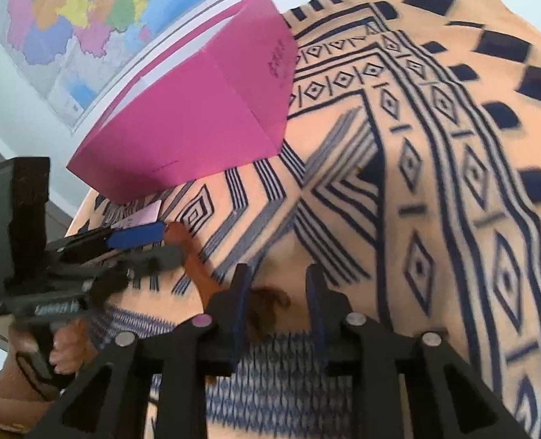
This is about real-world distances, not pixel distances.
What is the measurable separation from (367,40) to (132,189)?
34.7 cm

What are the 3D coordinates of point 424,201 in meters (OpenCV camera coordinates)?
(0.080, -0.009, 0.116)

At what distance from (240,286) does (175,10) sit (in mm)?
467

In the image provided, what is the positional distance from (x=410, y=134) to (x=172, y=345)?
17.2 centimetres

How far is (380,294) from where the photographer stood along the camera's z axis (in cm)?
10.5

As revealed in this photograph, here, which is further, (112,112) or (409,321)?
(112,112)

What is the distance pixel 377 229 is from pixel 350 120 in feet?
0.332

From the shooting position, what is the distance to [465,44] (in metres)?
0.153

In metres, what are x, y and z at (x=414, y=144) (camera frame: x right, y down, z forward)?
(0.091, -0.047, 0.138)

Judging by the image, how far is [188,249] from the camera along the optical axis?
183mm

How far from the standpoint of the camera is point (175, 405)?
0.150 feet

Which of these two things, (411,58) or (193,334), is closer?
(193,334)

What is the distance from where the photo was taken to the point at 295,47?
0.972 ft

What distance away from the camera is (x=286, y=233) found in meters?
0.156

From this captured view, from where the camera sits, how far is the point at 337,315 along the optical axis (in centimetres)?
8.2

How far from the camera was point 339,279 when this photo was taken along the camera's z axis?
0.121 metres

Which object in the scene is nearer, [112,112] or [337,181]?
[337,181]
